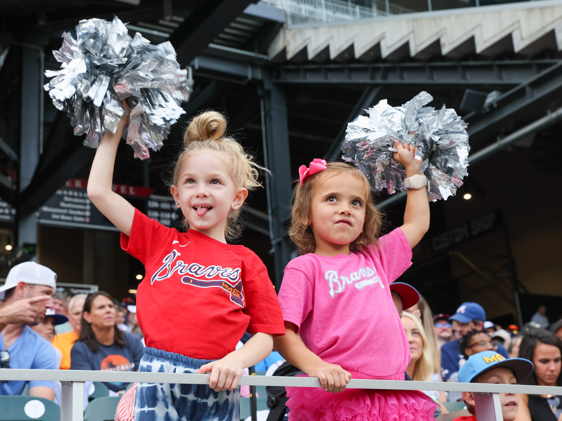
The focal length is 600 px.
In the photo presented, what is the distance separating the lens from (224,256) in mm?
1760

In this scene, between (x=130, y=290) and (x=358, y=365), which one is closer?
(x=358, y=365)

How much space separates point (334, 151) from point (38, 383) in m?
6.80

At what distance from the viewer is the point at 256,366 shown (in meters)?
4.30

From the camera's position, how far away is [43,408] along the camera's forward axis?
2795 millimetres

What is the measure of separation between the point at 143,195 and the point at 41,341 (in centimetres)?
801

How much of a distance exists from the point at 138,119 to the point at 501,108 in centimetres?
682

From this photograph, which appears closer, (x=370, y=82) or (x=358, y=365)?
(x=358, y=365)

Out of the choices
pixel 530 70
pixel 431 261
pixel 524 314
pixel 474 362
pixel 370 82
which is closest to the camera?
pixel 474 362

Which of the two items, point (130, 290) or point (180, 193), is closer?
point (180, 193)

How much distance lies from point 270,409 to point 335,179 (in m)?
1.07

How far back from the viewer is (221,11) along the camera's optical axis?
586cm

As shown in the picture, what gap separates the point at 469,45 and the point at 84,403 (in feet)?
22.5

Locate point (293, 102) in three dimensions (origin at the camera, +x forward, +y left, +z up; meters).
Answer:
(10.41, -0.21, 1.88)

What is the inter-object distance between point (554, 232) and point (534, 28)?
884cm

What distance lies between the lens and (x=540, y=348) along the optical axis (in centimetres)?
401

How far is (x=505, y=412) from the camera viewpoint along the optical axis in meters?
2.70

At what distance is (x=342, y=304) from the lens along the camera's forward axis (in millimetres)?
1865

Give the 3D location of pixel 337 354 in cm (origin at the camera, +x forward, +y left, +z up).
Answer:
(182, -17, -43)

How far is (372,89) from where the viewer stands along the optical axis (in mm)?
8896

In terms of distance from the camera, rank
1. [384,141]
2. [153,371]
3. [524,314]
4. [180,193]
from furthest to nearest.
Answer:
[524,314] > [384,141] > [180,193] > [153,371]

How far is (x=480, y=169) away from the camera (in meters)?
15.3

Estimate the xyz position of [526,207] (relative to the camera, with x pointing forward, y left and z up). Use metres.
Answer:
(15.27, -6.16, 0.08)
